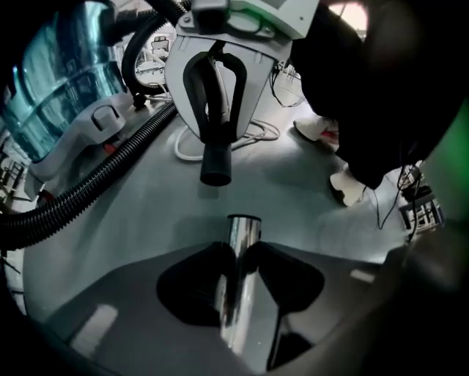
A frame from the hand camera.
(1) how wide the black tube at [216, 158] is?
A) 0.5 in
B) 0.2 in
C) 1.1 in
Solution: C)
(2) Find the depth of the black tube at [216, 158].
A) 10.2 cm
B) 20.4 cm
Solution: A)
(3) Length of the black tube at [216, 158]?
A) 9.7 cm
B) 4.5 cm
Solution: B)
